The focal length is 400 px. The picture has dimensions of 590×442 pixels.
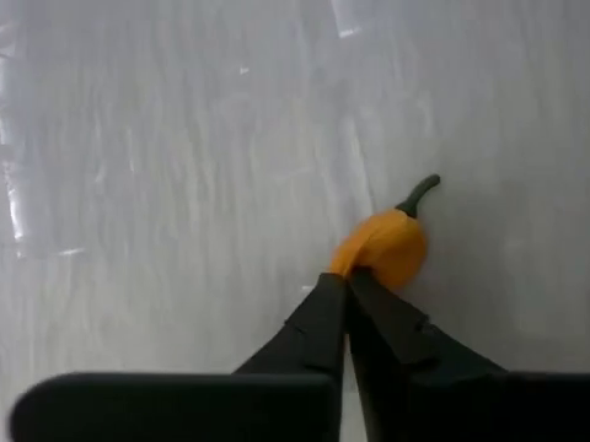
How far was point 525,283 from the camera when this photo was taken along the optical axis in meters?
0.089

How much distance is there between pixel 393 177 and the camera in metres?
0.098

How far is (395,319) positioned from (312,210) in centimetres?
4.0

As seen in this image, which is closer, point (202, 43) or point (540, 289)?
point (540, 289)

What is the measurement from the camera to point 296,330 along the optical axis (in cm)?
7.0

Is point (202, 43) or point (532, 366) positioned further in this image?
point (202, 43)

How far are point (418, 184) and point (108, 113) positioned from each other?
0.093 meters

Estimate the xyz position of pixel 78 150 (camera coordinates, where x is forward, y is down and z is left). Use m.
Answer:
(0.126, -0.022, 0.067)

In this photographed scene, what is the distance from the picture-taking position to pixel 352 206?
101 mm

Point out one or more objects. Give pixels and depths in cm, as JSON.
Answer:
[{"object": "worktop", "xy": [138, 146], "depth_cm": 12.0}, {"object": "orange chili pepper", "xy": [381, 247], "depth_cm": 9.8}]

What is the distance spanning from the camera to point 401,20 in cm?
9.7

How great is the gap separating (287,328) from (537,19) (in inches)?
3.46

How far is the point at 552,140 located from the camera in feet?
0.286

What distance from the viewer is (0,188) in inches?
5.34

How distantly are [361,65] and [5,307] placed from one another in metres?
0.137

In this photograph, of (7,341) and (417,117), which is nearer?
(417,117)

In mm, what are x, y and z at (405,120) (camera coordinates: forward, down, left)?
(97, -25, -27)

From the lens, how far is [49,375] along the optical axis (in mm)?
131
